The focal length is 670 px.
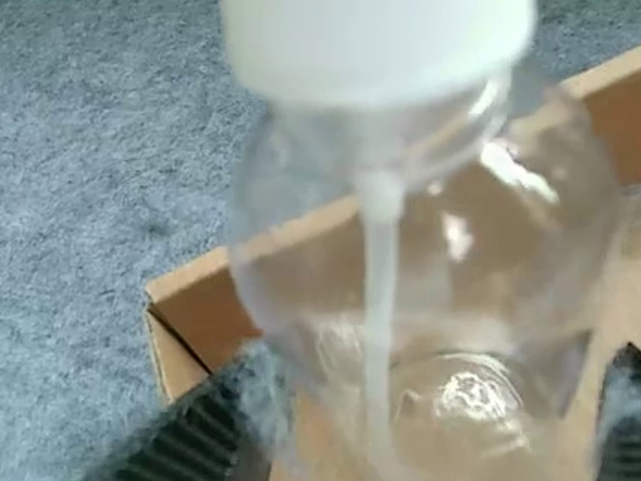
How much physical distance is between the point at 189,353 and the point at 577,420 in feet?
0.268

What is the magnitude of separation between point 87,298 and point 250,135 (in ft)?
0.223

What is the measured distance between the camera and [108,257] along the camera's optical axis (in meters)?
0.194

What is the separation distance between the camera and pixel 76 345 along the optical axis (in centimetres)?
18.0

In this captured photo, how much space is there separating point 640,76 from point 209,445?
107 mm

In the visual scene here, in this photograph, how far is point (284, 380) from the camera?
0.110 meters

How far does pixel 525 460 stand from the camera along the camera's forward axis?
13.6 centimetres

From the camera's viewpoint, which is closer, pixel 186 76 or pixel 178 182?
pixel 178 182

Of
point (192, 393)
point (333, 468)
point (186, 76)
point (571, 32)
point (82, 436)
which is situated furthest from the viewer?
point (186, 76)

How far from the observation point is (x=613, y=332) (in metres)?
0.146

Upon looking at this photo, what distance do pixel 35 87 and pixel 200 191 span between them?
0.301 ft

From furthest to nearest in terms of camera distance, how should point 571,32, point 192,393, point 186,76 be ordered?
point 186,76
point 571,32
point 192,393

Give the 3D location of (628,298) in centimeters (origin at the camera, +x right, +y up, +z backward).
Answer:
(6.8, -1.3, -15.0)

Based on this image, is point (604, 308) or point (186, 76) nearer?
point (604, 308)

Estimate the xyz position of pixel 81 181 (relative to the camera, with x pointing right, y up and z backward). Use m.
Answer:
(-0.076, 0.019, -0.213)

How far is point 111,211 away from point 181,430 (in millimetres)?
117

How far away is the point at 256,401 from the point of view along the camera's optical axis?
0.350ft

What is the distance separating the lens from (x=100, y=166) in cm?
21.5

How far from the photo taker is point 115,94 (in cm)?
23.2

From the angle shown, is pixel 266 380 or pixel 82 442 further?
pixel 82 442

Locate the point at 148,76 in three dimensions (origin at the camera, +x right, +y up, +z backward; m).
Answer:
(-0.059, 0.056, -0.233)

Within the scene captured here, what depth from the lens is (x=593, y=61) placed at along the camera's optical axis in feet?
0.624

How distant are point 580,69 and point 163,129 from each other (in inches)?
4.97
